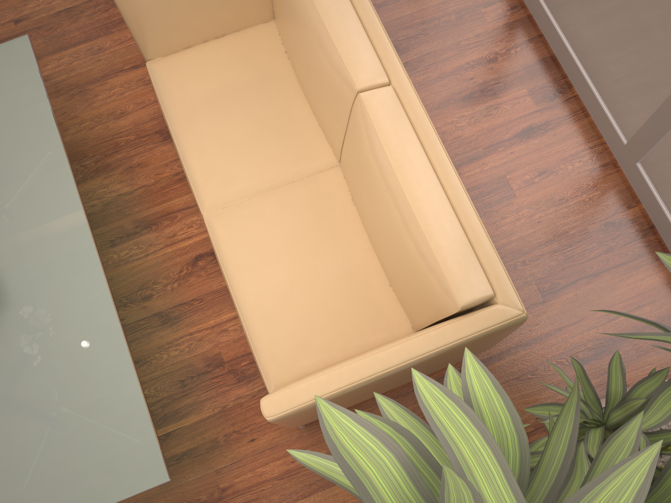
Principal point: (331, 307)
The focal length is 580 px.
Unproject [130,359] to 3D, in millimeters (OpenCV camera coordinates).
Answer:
(-695, 179, 2002)

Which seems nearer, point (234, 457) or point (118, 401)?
point (118, 401)

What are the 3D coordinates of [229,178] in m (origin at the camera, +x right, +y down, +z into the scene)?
(-0.41, -0.52, 2.31)

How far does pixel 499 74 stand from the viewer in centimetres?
285

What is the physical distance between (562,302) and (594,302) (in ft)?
0.46

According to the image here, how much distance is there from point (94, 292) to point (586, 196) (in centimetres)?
217

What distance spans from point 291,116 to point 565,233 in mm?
1340

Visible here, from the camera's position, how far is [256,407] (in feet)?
8.22

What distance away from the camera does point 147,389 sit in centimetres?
254

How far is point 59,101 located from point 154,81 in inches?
30.2

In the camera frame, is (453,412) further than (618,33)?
No

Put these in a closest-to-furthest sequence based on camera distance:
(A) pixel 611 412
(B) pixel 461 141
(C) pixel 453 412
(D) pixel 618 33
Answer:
(C) pixel 453 412
(A) pixel 611 412
(D) pixel 618 33
(B) pixel 461 141

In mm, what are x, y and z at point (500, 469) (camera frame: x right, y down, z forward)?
(203, 194, 693)

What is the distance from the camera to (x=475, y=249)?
1.80m

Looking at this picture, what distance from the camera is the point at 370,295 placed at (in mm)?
2184

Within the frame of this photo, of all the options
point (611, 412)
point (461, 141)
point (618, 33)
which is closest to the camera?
point (611, 412)

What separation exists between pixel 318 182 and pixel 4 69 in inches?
52.1

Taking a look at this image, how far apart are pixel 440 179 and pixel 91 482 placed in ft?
4.97

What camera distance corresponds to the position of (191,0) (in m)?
2.29

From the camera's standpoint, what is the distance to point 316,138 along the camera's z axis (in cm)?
236

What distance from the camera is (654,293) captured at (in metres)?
2.56

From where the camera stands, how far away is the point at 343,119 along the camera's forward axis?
82.5 inches

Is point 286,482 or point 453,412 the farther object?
point 286,482
